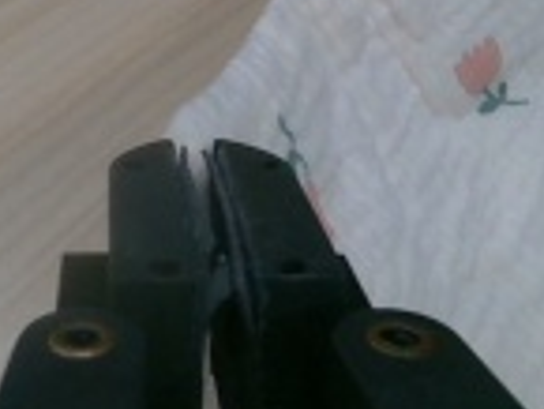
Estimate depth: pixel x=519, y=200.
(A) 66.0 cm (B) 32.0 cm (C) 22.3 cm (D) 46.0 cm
(C) 22.3 cm

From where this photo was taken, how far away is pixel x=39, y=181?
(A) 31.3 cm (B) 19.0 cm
(B) 19.0 cm

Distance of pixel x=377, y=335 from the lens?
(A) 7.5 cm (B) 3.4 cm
(A) 7.5 cm

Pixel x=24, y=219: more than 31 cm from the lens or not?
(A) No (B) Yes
(A) No

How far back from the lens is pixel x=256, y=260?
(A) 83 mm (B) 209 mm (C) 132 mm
(A) 83 mm

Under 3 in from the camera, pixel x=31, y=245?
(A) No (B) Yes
(A) No

